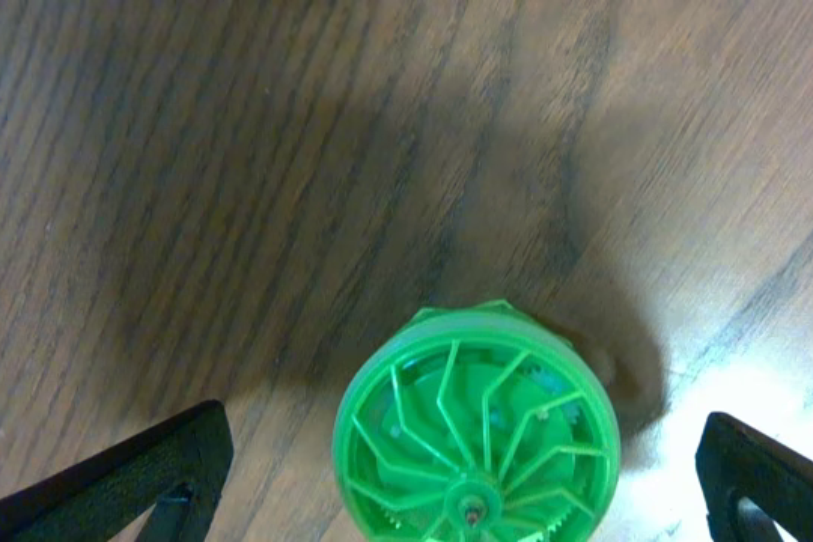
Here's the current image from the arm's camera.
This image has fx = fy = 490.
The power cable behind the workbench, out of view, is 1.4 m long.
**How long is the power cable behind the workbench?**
The power cable behind the workbench is 1.4 m long.

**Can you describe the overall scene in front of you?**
A round green plastic object with thin, bent spokes around a central hub sits on a dark brown wood-grain surface. Two black gripper fingers come in from the left and right edges, and a bright patch of light reflects off the surface on the right.

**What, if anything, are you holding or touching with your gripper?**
Nothing

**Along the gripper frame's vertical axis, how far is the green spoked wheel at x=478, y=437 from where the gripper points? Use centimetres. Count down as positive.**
-1.2

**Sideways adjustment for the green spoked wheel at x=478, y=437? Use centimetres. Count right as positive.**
0.3

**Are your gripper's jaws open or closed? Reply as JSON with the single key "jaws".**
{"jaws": "open"}

